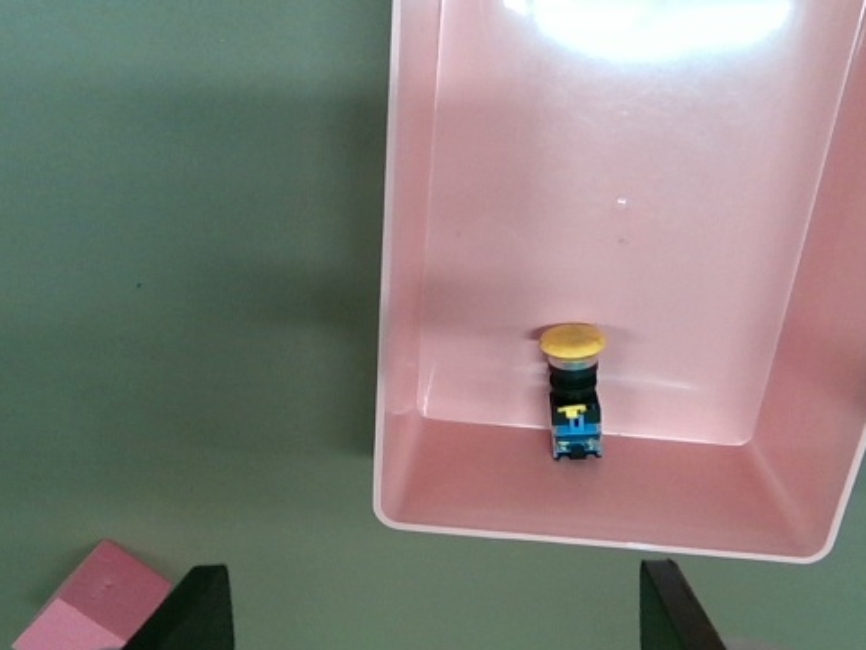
### A puck slides from the red cube at [92, 602] horizontally toward the left border of the image. Will it go over the image's central vertical line?
No

### Suppose the button at [572, 395] gets nudged to the left in the picture; would it end up more centred?
Yes

### In this photo, which way should my eyes move to go from the red cube at [92, 602] to the button at [572, 395], left or right?
Right

### Would a line sliding down from the top of the photo reach the button at [572, 395] before the red cube at [92, 602]?
Yes

